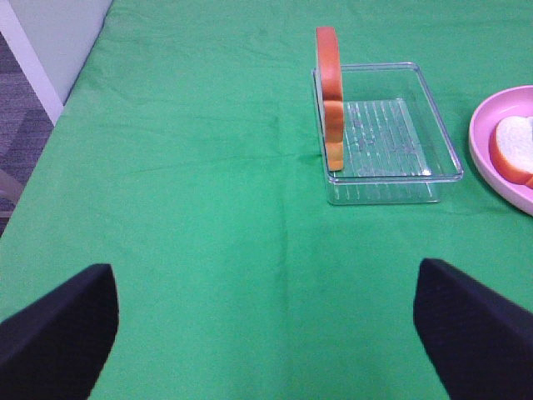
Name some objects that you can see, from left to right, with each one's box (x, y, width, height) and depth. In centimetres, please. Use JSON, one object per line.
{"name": "orange sponge strip", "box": [316, 27, 28, 144], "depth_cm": 39.9}
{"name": "pink plate", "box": [469, 85, 64, 130], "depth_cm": 51.2}
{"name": "red and white object", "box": [489, 116, 44, 72], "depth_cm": 46.3}

